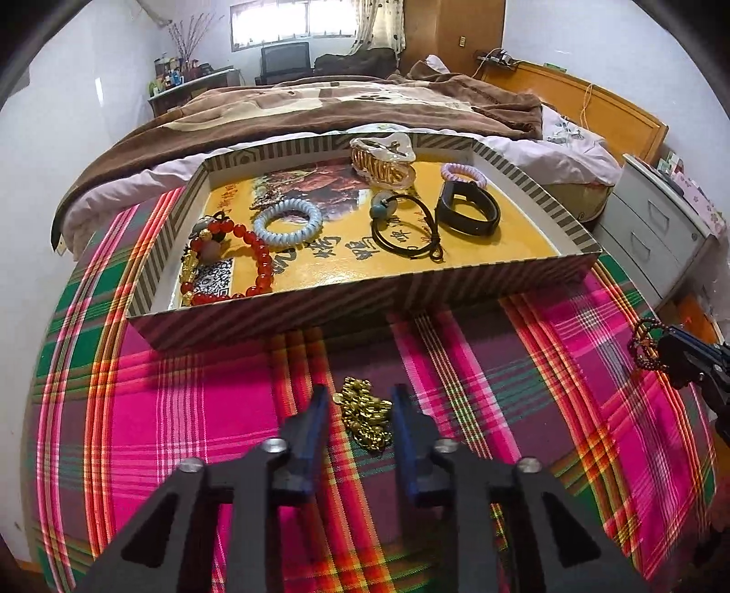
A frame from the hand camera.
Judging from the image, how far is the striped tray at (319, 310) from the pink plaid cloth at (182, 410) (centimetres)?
9.2 cm
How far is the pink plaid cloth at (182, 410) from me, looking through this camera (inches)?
4.7 in
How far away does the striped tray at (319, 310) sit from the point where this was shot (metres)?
0.139 m
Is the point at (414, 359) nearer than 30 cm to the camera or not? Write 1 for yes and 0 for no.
1
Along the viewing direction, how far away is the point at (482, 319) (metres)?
0.157 m
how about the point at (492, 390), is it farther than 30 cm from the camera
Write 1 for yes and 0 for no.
0
